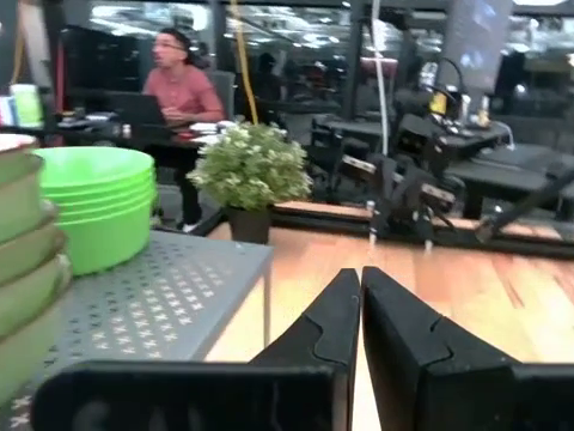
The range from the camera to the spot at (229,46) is 3.28 meters.
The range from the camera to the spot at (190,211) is 2.59 meters.
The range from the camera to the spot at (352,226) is 0.76 meters.
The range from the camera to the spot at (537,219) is 0.82 meters.
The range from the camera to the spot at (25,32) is 3.43 meters.
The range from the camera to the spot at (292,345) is 0.06 meters.
